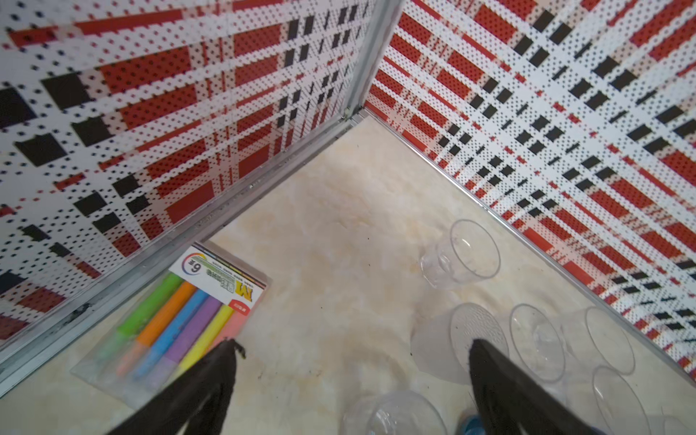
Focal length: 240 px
From the look of it, the surface at (463, 401) is 326 millimetres from the camera.
From the look of it, the surface at (255, 128) is 365 millimetres from the camera.
From the look of it, the surface at (451, 20) is 416 millimetres from the camera.
From the look of it, the surface at (610, 92) is 372 millimetres from the camera.
From the look of it, the surface at (123, 274) is 301 millimetres from the camera.
